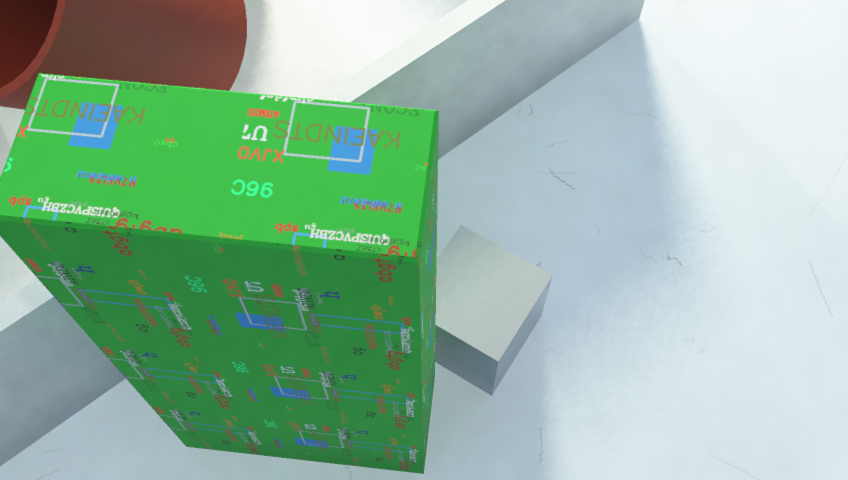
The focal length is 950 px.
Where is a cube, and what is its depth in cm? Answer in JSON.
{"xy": [484, 307], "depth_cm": 32.0}
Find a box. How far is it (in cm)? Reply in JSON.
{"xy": [241, 258], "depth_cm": 18.6}
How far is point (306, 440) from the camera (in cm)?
30.8
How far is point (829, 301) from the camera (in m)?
0.360
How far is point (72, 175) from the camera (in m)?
0.187
